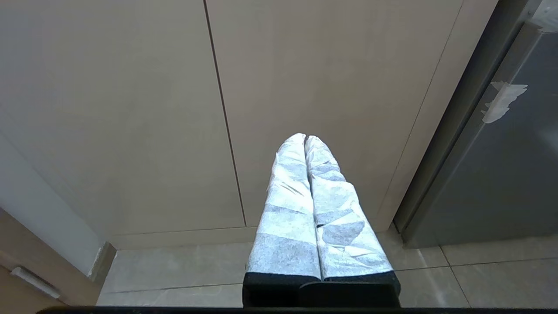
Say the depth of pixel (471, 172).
0.749 metres
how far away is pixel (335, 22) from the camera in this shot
0.522 metres
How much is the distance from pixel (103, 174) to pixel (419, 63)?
0.821 metres
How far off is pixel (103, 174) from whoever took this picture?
0.769 metres
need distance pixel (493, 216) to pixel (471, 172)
0.325 metres
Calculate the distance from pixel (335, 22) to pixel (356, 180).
0.493 metres
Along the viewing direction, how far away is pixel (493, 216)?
0.944 metres
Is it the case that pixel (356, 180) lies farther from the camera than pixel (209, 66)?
yes
